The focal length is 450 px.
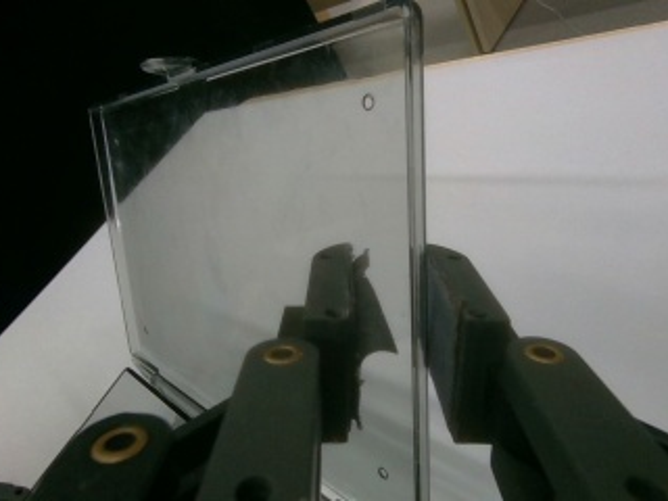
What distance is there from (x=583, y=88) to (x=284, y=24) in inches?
38.87

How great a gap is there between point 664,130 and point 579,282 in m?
0.092

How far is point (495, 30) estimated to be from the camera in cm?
158.2

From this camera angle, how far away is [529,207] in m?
0.223

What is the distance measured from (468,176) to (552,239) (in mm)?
69

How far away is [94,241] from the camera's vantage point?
0.499 m

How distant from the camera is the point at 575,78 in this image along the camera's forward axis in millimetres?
265

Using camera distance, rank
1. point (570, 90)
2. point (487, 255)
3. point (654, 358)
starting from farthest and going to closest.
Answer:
point (570, 90) > point (487, 255) > point (654, 358)

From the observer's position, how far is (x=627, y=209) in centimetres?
19.5

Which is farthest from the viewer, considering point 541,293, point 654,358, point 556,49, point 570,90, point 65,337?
point 65,337

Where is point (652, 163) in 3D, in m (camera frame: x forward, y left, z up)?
(0.203, -0.145, 0.040)

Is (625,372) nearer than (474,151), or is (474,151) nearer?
(625,372)

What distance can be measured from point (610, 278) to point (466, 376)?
0.140 metres

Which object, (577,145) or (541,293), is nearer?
(541,293)

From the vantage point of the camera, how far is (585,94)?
0.252 m

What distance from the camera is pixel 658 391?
148 millimetres

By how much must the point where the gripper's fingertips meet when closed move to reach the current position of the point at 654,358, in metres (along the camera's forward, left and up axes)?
(0.043, -0.101, -0.029)

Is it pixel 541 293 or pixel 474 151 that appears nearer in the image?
pixel 541 293

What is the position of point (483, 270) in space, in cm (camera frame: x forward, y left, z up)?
(21.4, -7.1, -0.9)

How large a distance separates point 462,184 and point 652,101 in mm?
101

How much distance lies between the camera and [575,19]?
1419 millimetres

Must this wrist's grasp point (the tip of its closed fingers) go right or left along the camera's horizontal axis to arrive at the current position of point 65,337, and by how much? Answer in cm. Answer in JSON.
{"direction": "left", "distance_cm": 24.3}

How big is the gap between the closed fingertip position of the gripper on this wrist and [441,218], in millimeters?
149

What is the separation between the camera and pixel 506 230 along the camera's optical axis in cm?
22.2

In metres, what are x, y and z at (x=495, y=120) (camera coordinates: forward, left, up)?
(0.278, -0.100, 0.081)

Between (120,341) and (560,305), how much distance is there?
0.304 m

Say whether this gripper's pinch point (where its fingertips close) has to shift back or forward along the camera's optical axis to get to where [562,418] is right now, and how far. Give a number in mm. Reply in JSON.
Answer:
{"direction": "back", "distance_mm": 58}
